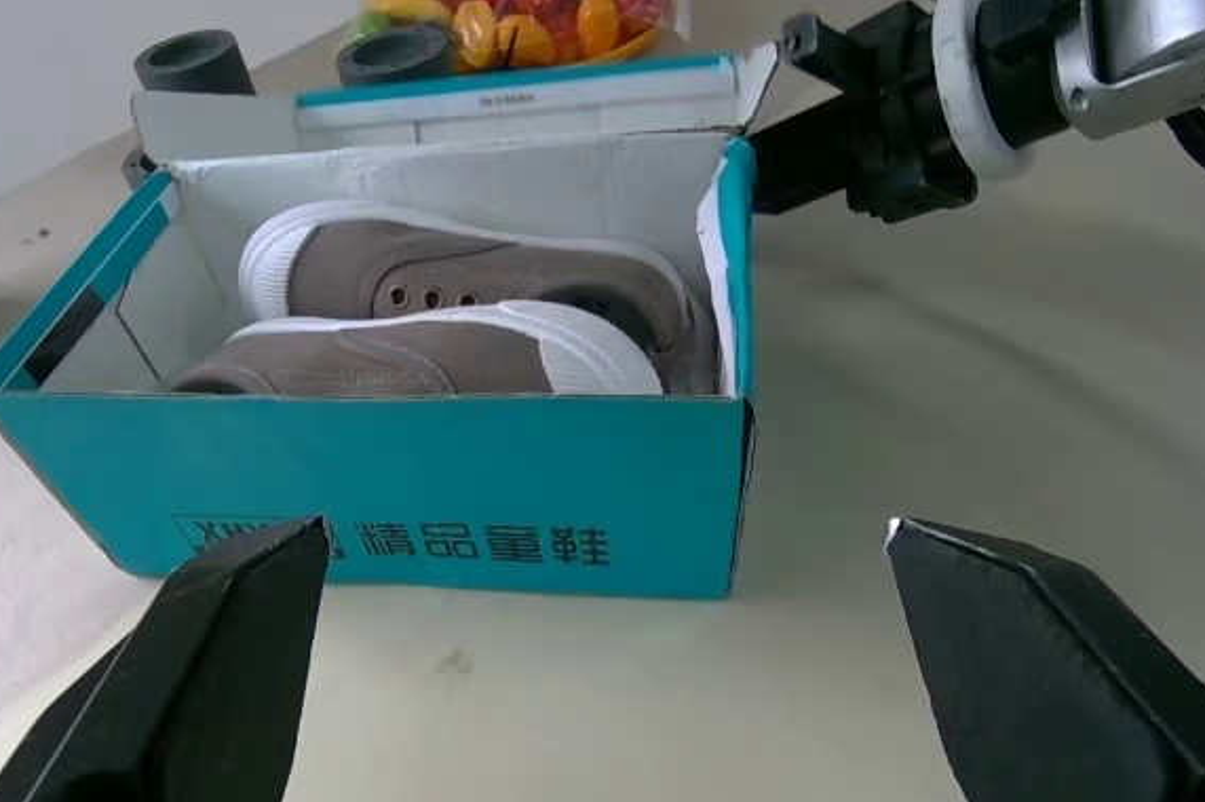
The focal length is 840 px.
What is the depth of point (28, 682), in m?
0.252
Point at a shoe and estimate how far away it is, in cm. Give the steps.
Position in the image: (515, 347)
Edges: (220, 351), (635, 347)
Apparent size = √((635 - 220)² + (351 - 347)²) = 415 px
Actual size ≈ 12.6 cm
Distance = focal length · actual size / apparent size = 840 · 12.6 / 415 = 25.5 cm
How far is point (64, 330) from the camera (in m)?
0.252
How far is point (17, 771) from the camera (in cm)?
6.1
